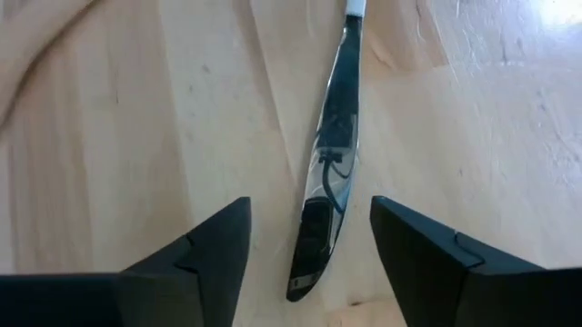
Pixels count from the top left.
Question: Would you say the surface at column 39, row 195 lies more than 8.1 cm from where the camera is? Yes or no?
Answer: yes

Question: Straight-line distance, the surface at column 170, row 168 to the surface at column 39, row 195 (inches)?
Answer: It's about 2.3 in.

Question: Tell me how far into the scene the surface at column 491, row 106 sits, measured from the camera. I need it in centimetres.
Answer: Depth: 13.7 cm.

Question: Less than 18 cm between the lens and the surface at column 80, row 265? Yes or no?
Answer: yes

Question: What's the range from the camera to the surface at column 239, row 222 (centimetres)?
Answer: About 8.6 cm.

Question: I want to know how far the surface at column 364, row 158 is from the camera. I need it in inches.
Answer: 5.2 in from the camera.

